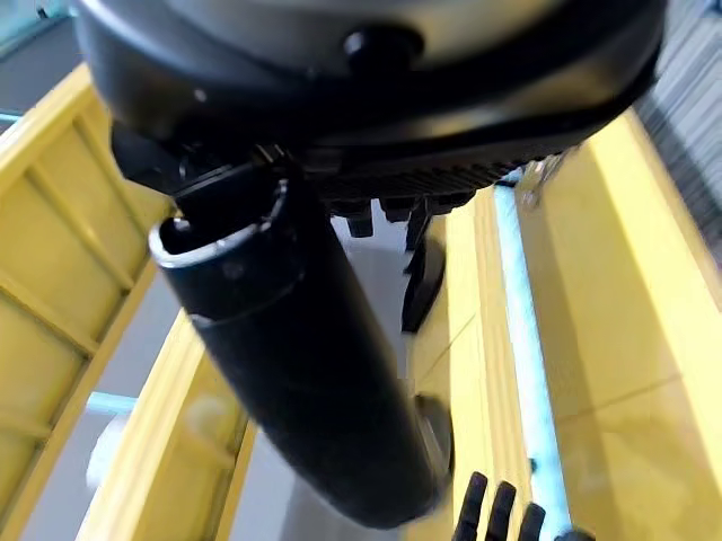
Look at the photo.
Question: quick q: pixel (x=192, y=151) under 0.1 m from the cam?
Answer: Yes.

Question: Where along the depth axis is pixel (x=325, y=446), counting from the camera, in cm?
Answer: 7.2 cm.

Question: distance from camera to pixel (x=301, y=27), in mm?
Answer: 44 mm.

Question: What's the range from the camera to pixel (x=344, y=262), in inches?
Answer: 2.6 in.

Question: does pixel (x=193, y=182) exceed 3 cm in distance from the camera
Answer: Yes.

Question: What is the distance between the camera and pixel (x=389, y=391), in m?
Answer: 0.074 m.

